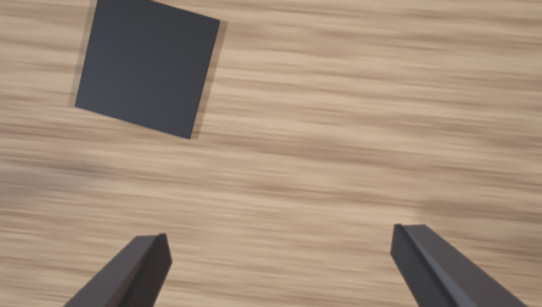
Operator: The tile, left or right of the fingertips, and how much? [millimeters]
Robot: 70 millimetres to the left
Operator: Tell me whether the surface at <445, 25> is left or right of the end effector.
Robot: Right
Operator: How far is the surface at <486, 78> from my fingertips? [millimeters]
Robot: ~146 millimetres
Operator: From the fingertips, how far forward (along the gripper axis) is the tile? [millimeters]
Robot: ~91 millimetres
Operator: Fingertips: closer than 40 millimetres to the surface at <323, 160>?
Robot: No
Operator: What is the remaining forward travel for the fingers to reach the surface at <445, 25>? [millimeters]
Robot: ~94 millimetres
